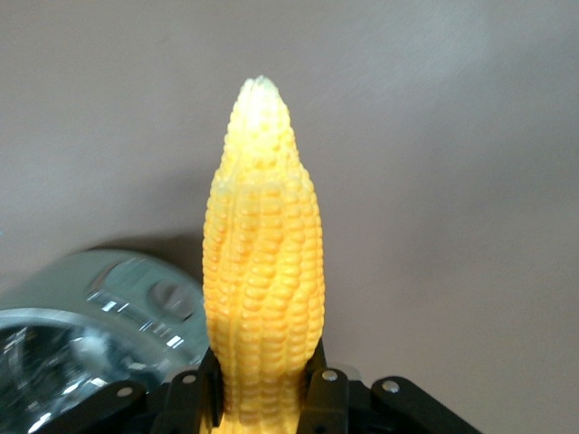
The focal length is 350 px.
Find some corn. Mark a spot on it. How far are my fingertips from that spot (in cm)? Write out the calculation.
Where the fingertips would meet: at (268, 345), depth ~ 16.4 cm
Corn: at (262, 230), depth ~ 10.9 cm
Forward = object depth - fingertip depth = 10.9 - 16.4 = -5.5 cm
Right of the fingertips ~ 0.2 cm
Down from the fingertips ~ -5.6 cm
Total distance = sqrt(forward**2 + right**2 + down**2) = sqrt((-5.5)**2 + 0.2**2 + (-5.6)**2) = 7.9 cm
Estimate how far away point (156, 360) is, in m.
0.25
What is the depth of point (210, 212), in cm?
12.1
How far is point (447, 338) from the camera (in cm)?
39.8
